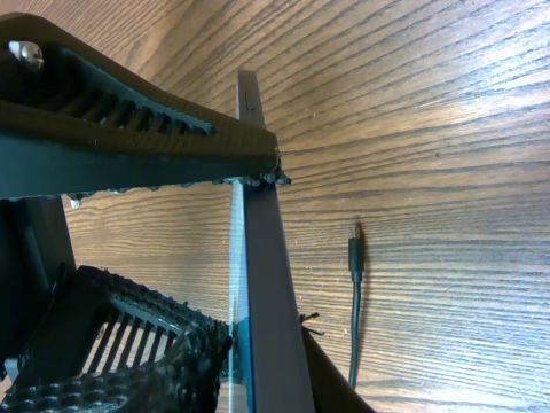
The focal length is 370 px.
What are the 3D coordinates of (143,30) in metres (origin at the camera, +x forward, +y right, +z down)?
(0.301, -0.109, -0.146)

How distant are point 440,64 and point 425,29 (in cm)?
1.9

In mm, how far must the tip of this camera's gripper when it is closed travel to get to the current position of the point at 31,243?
81

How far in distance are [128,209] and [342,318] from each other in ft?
0.792

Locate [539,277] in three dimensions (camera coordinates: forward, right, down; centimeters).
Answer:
(18.8, 12.9, 3.5)

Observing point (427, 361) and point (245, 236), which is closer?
point (245, 236)

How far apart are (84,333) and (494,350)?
0.206 metres

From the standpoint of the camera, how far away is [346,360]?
26.6 cm

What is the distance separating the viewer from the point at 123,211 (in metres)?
0.384

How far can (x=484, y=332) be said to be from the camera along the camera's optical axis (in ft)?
0.686

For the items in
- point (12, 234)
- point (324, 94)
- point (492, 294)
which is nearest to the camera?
point (12, 234)

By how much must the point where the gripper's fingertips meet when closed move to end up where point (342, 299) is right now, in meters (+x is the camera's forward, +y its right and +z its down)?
(0.162, 0.051, 0.029)

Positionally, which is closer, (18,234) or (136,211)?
(18,234)

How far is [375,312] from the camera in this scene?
244 millimetres

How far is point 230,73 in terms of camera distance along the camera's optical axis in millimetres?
262

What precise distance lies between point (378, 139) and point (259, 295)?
0.171 metres

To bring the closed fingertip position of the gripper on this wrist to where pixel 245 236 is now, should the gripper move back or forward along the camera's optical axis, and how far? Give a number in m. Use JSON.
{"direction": "back", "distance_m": 0.019}

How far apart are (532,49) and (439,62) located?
3.8cm

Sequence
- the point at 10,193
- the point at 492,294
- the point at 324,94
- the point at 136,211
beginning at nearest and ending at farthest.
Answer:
the point at 10,193
the point at 492,294
the point at 324,94
the point at 136,211

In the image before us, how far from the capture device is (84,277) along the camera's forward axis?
0.145 m

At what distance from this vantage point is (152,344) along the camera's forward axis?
0.131m

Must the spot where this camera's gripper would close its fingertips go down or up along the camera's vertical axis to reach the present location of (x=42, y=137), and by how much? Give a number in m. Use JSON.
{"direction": "up", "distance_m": 0.046}

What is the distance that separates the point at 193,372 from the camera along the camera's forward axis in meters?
0.068

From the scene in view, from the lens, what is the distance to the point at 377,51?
204 millimetres

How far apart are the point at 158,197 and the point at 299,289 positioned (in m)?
0.160

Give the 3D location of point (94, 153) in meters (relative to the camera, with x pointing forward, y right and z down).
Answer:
(0.064, -0.032, -0.009)

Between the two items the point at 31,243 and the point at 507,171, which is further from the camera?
the point at 507,171
